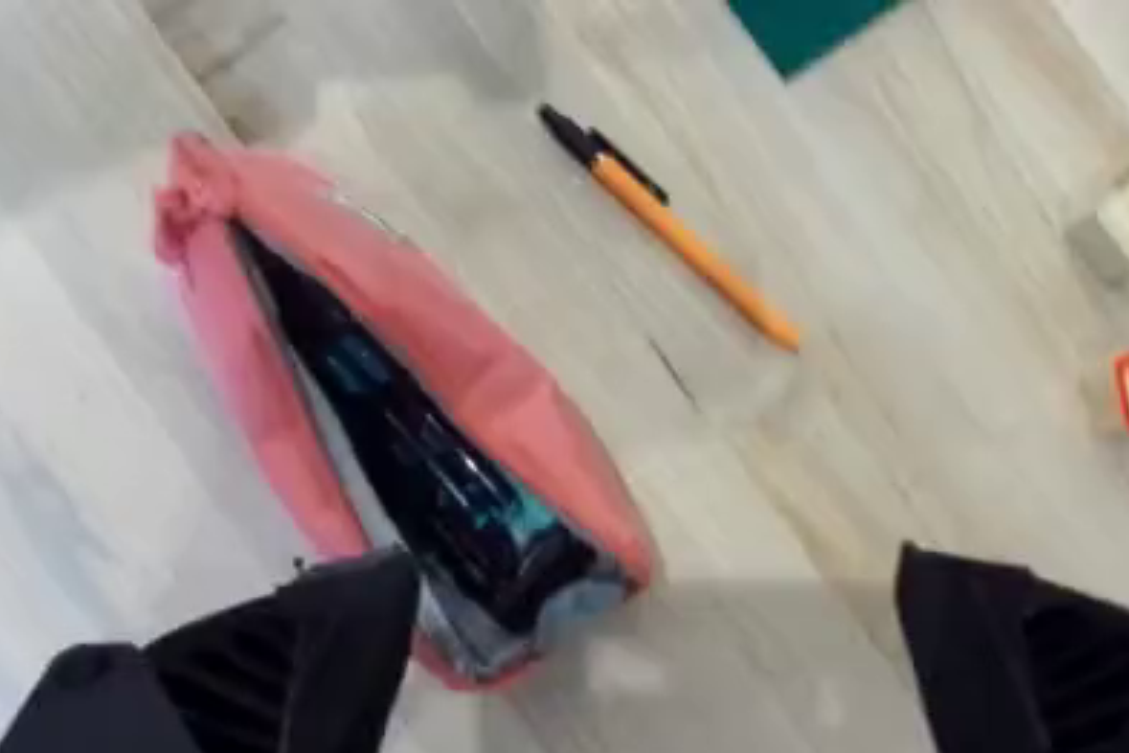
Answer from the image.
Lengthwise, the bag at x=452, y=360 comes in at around 20.4 cm.
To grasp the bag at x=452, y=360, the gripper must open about 8.9 cm.
